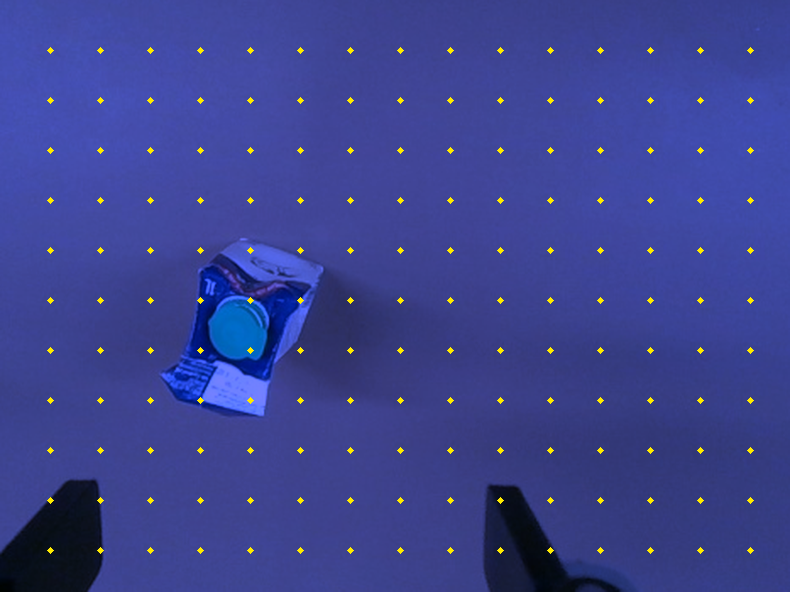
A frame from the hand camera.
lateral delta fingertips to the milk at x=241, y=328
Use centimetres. left: 4.3
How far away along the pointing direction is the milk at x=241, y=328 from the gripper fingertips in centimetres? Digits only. 19.9
